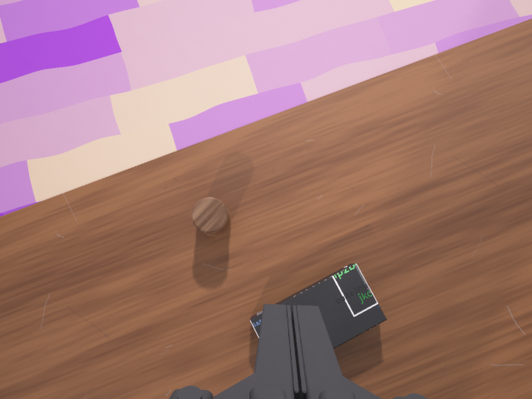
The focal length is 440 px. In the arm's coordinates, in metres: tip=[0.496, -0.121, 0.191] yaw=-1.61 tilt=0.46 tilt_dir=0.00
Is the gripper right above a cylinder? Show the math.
Cylinder: pixel (211, 216)
Where the gripper would land: (274, 294)
Gap right in the image ~ -0.044 m
Gap up in the image ~ 0.050 m
Image right, in the arm's axes = (cos(yaw), sin(yaw)) = (cos(-1.61), sin(-1.61)) = (-0.039, -0.999)
Image up, in the arm's axes = (-sin(yaw), cos(yaw)) = (0.999, -0.039)
Move = gap right * image right + gap up * image up = -0.044 * (-0.039, -0.999) + 0.050 * (0.999, -0.039) = (0.052, 0.042) m
Target = tip + move = (0.496, -0.121) + (0.052, 0.042) = (0.548, -0.079) m
Length of the move = sqrt(0.052**2 + 0.042**2) = 0.067 m
Lined up (within 0.02 m)? 0.067 >= 0.02, so no
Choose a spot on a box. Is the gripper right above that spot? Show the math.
Box: pixel (338, 304)
Where the gripper would land: (274, 294)
Gap right in the image ~ 0.042 m
Gap up in the image ~ -0.003 m
Image right, in the arm's axes = (cos(yaw), sin(yaw)) = (cos(-1.61), sin(-1.61)) = (-0.039, -0.999)
Image up, in the arm's axes = (-sin(yaw), cos(yaw)) = (0.999, -0.039)
Move = gap right * image right + gap up * image up = 0.042 * (-0.039, -0.999) + (-0.003) * (0.999, -0.039) = (-0.005, -0.042) m
Target = tip + move = (0.496, -0.121) + (-0.005, -0.042) = (0.491, -0.163) m
Length of the move = sqrt((-0.005)**2 + (-0.042)**2) = 0.042 m
Lined up (within 0.02 m)? 0.042 >= 0.02, so no
